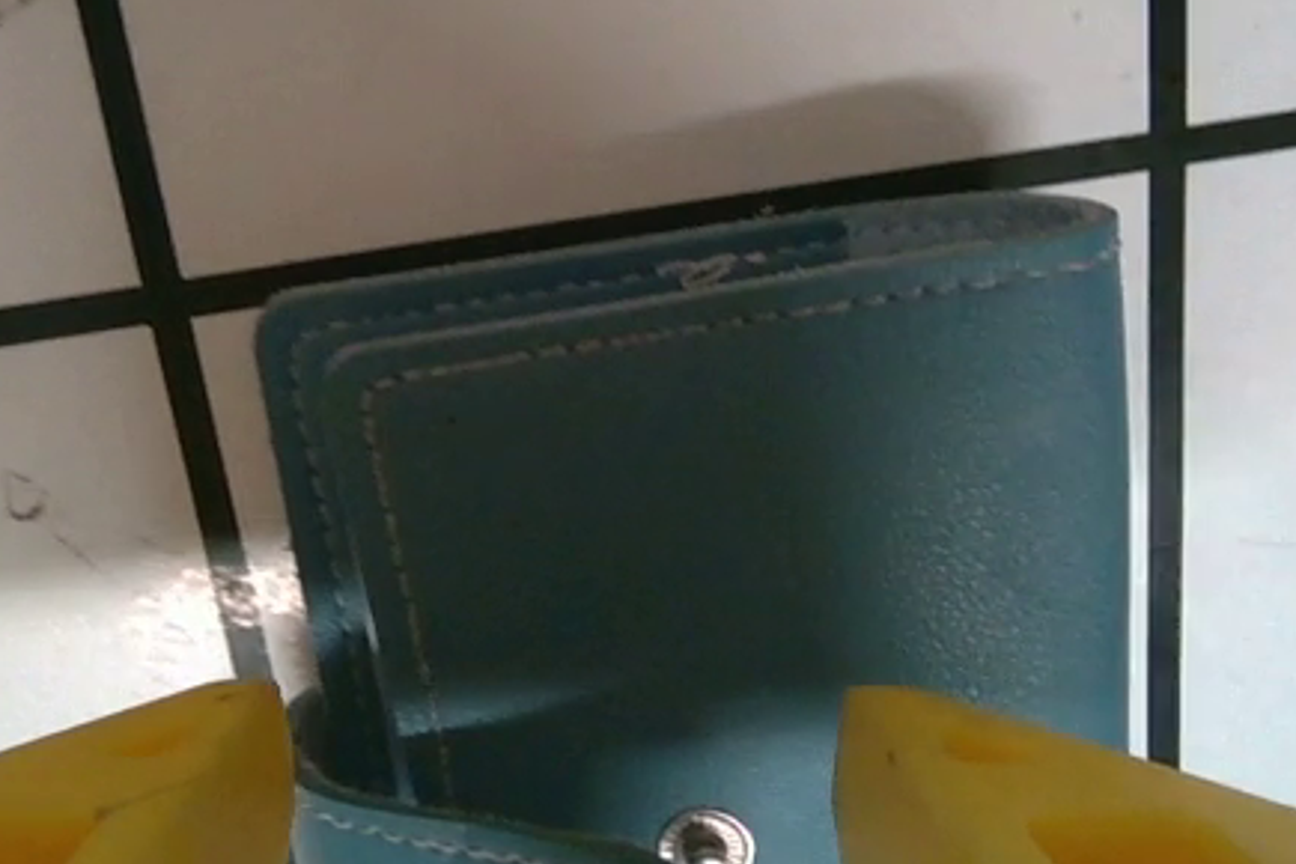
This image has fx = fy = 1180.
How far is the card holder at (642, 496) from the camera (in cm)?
10.9
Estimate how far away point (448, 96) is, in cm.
11.0
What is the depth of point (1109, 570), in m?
0.107
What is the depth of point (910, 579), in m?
0.104
